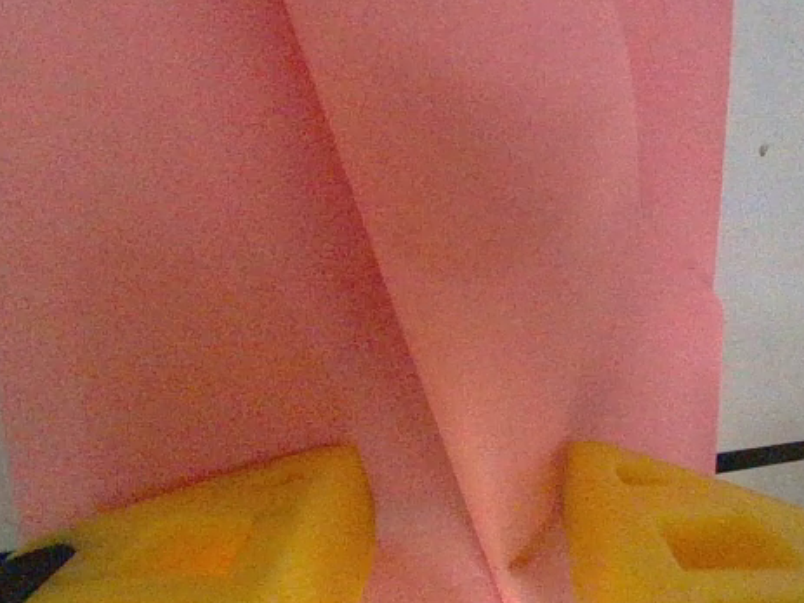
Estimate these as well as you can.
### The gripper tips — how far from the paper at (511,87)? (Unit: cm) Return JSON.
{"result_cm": 5.2}

